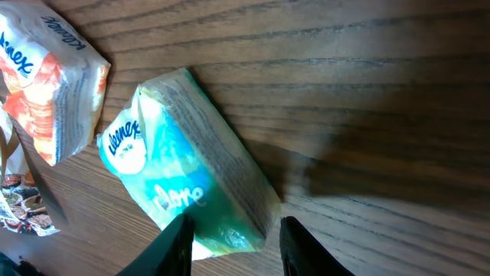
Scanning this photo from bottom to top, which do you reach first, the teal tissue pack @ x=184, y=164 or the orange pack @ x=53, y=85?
the teal tissue pack
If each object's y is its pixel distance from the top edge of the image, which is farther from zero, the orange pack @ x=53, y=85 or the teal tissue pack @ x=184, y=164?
the teal tissue pack
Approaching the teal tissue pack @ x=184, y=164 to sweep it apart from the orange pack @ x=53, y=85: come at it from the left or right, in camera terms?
left
